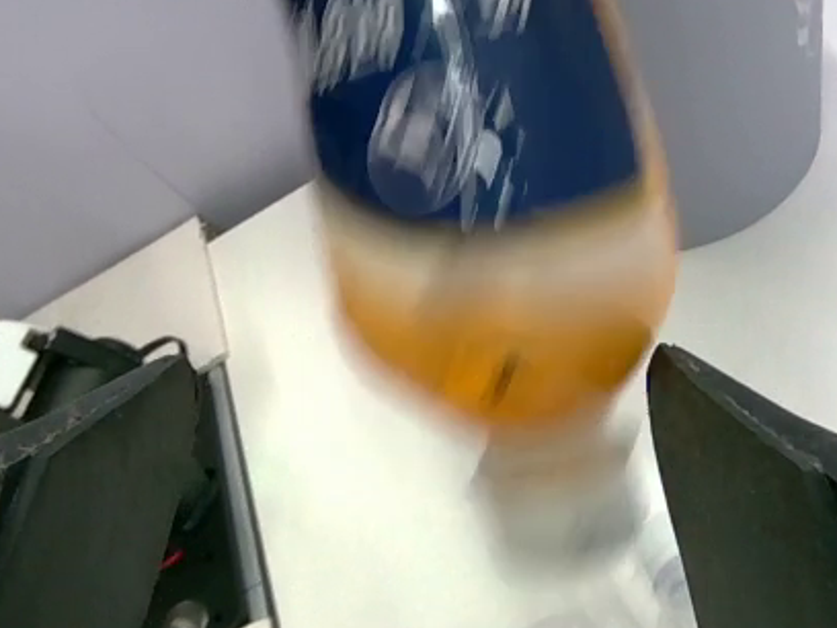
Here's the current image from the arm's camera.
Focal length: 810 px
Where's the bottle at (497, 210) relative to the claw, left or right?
right
